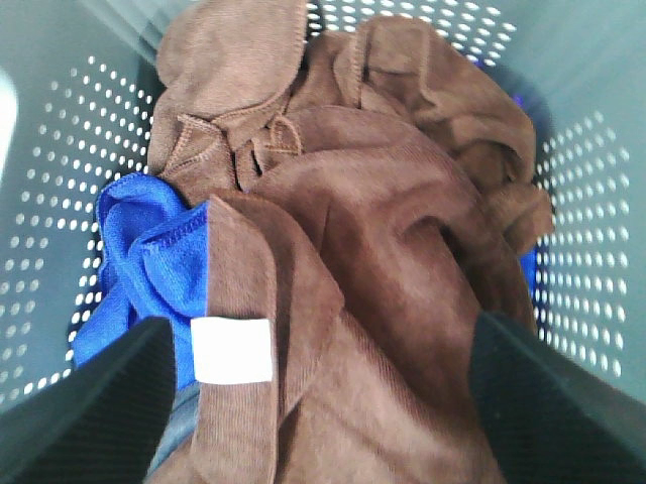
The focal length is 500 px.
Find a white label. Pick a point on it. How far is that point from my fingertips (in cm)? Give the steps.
Where the fingertips would meet: at (320, 350), depth ≈ 12.1 cm
White label: at (232, 348), depth ≈ 20.7 cm
Forward = object depth − fingertip depth = 20.7 − 12.1 = 8.6 cm
Right of the fingertips ≈ -3.7 cm
Down from the fingertips ≈ 2.2 cm
Total distance = √(forward² + right² + down²) = √(8.6² + (-3.7)² + 2.2²) = 9.6 cm
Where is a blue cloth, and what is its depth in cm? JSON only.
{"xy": [153, 267], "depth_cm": 25.1}
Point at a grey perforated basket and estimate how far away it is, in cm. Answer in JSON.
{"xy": [79, 85], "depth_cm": 24.3}
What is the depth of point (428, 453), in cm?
22.0
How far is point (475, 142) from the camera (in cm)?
25.4
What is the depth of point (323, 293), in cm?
22.0
